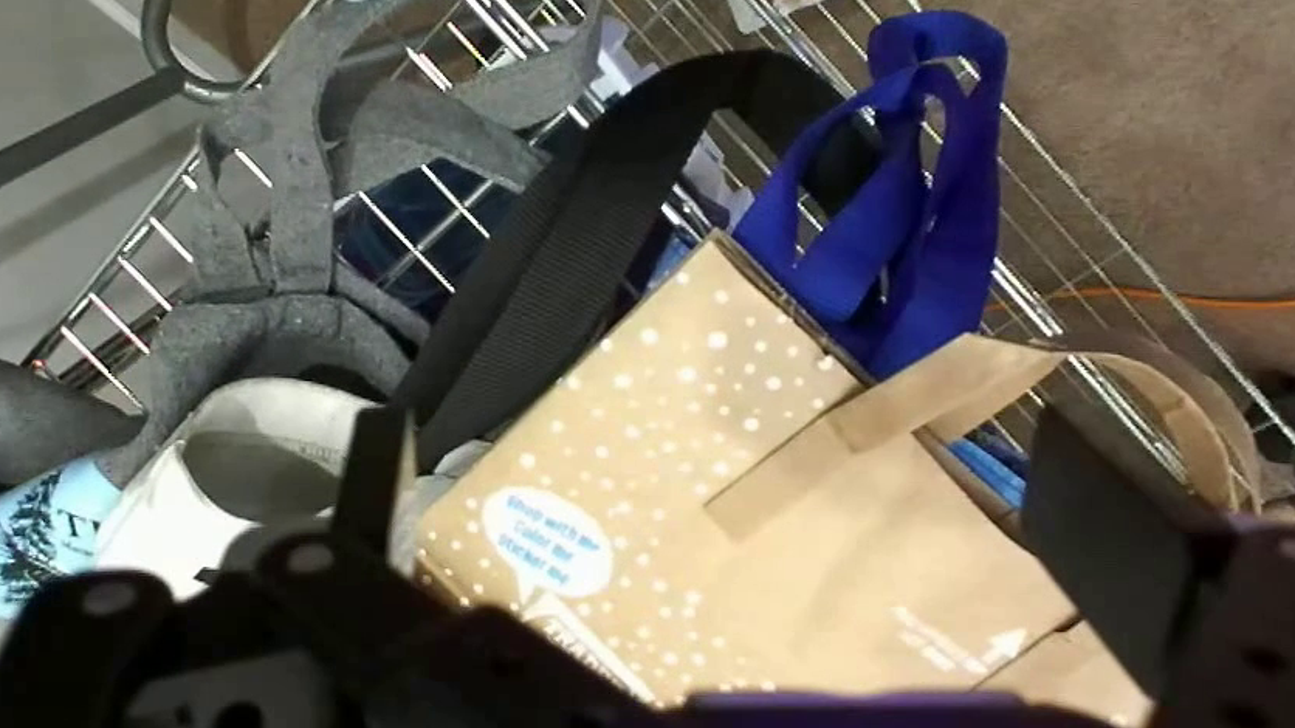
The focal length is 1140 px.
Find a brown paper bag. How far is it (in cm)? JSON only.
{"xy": [634, 457], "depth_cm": 41.3}
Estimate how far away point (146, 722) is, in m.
0.103
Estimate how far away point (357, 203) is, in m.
0.464
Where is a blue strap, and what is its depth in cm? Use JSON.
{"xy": [967, 192], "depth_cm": 46.6}
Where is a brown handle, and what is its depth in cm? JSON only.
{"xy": [928, 392], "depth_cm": 36.5}
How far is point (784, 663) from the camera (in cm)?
41.8
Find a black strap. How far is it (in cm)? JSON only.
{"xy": [589, 223], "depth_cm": 39.9}
